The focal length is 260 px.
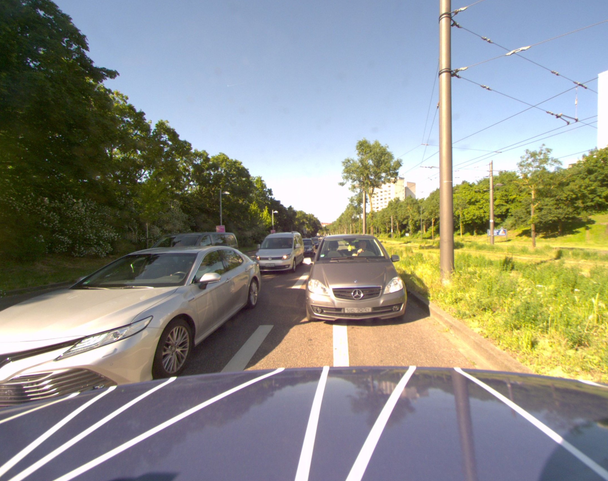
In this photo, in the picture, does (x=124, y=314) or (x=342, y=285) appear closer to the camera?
(x=124, y=314)

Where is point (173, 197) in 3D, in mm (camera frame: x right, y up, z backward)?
(-12165, 4118, -25500)

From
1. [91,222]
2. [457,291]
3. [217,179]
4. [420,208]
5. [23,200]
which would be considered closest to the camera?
[457,291]

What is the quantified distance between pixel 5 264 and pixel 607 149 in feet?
194

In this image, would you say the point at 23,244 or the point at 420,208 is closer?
the point at 23,244

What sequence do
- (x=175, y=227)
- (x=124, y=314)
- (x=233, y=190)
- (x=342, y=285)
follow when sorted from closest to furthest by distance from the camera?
(x=124, y=314) < (x=342, y=285) < (x=175, y=227) < (x=233, y=190)

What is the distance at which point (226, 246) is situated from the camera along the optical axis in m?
11.5

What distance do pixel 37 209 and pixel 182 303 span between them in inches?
660

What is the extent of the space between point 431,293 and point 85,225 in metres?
19.0

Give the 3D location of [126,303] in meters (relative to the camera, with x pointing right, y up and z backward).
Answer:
(-2.13, -0.76, -3.33)

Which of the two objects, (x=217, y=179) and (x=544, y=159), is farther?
(x=217, y=179)

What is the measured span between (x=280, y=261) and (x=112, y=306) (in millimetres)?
7546

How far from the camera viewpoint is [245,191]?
3022 cm

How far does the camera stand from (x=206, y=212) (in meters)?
32.4

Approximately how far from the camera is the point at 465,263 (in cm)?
973

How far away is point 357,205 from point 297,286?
2326 centimetres

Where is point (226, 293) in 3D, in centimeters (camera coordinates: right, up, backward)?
(-128, -89, -447)

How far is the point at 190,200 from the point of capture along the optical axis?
28.7 metres

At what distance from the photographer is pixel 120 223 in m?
19.1

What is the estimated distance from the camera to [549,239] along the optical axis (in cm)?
3157

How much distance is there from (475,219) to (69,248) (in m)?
56.6

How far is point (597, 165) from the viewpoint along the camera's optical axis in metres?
31.1

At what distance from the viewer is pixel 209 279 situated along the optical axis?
444 cm
